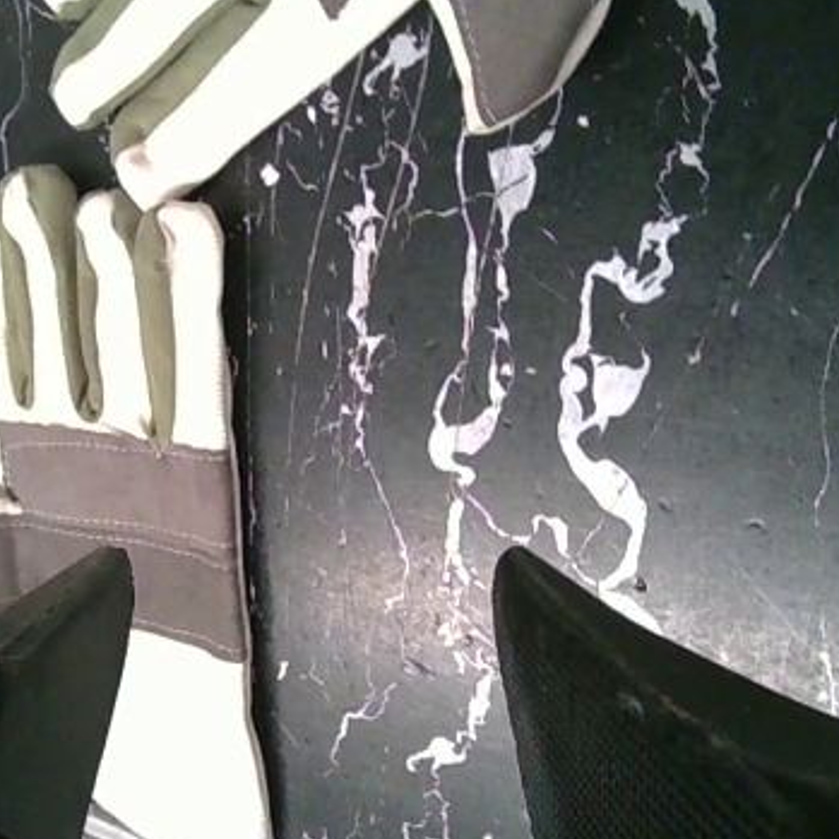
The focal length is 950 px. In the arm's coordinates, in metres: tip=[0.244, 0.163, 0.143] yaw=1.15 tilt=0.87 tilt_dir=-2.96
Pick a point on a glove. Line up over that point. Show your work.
Glove: at (90, 301)
Spot straight below the gripper: (587, 444)
Error right in the image ≈ -0.174 m
Error up in the image ≈ 0.034 m
Image right, in the arm's axes = (cos(yaw), sin(yaw)) = (cos(1.15), sin(1.15)) = (0.408, 0.913)
Image up, in the arm's axes = (-sin(yaw), cos(yaw)) = (-0.913, 0.408)
Move = error right * image right + error up * image up = -0.174 * (0.408, 0.913) + 0.034 * (-0.913, 0.408) = (-0.102, -0.145) m
Target = tip + move = (0.244, 0.163) + (-0.102, -0.145) = (0.142, 0.018) m
Length of the move = sqrt((-0.102)^2 + (-0.145)^2) = 0.177 m
Lined up to begin with (within 0.02 m)? 0.177 >= 0.02, so no
